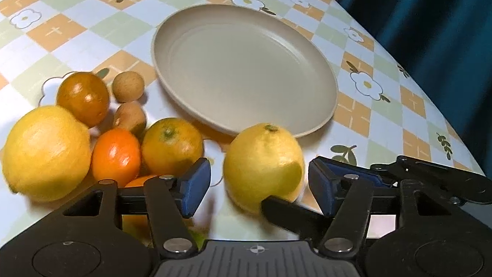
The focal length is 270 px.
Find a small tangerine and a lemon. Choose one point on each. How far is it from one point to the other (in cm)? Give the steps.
Small tangerine: pixel (116, 154), depth ≈ 15.1 cm
Lemon: pixel (263, 167), depth ≈ 15.5 cm
Offset across the image ≈ 9.1 cm
Depth offset = 15.5 − 15.1 = 0.4 cm
Distance = √(offset across the image² + depth offset²) = √(9.1² + 0.4²) = 9.1 cm
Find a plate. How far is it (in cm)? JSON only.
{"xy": [177, 68], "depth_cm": 24.9}
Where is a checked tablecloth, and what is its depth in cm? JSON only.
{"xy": [371, 87], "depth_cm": 36.7}
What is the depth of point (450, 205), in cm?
6.7
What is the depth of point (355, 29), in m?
0.495
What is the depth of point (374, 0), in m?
0.583
